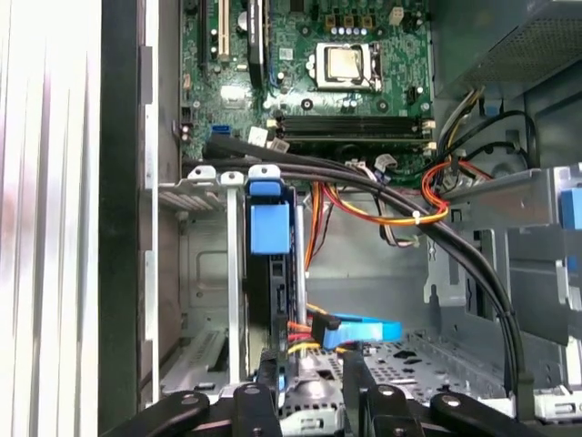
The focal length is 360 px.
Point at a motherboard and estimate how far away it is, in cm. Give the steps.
Pixel: (326, 77)
Opposite edges: (182, 86), (430, 86)
Apparent size = 430 − 182 = 248 px
Physical size ≈ 24.3 cm
Depth = focal length × physical size ÷ apparent size = 360 × 24.3 ÷ 248 = 35.3 cm
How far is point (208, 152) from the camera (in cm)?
30.5
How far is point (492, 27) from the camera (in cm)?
27.2
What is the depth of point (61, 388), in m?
0.332
